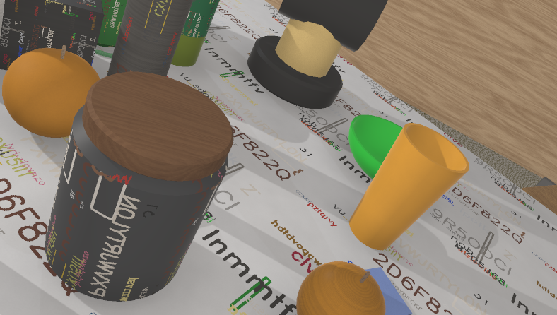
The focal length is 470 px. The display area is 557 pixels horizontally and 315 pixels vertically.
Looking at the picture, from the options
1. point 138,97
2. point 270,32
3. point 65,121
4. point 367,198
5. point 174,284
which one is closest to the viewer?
point 138,97

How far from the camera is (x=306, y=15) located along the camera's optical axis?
0.570 meters

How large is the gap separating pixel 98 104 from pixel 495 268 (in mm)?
456

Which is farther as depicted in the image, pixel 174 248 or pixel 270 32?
pixel 270 32

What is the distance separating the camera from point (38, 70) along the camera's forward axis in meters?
0.339

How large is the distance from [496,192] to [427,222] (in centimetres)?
20.9

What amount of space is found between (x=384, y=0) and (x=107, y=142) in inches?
16.47

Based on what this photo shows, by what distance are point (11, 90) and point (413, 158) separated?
311 mm

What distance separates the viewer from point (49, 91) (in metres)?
0.338

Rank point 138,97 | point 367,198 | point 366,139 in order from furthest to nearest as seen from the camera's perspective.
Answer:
point 366,139 → point 367,198 → point 138,97

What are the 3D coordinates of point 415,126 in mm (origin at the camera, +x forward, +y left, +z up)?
(428, -126, 28)

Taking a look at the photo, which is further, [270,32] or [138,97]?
[270,32]

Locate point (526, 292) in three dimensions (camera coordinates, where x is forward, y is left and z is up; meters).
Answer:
(0.507, -0.270, -0.147)

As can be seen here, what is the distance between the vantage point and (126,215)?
0.806 feet

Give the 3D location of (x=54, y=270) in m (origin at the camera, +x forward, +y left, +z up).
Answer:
(0.286, 0.135, -0.068)

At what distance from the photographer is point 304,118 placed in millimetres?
595

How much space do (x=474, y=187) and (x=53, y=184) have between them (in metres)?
0.540

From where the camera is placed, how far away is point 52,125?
350mm

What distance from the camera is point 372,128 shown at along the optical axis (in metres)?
0.601

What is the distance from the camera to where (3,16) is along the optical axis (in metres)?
0.388

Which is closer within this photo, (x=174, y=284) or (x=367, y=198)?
(x=174, y=284)

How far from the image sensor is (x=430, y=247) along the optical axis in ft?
1.619

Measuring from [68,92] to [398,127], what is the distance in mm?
404
